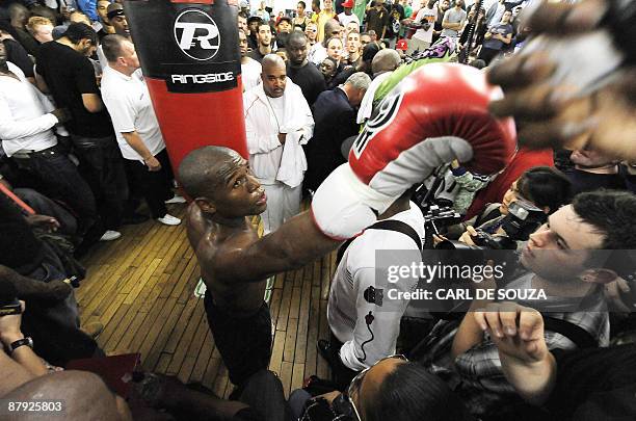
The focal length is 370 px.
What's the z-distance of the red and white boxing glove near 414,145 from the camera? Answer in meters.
roughly 0.535m

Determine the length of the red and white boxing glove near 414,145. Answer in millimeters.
roughly 326mm

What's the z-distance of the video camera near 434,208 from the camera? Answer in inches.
roughly 47.4in

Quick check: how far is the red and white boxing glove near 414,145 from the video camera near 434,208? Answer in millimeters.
roughly 717mm

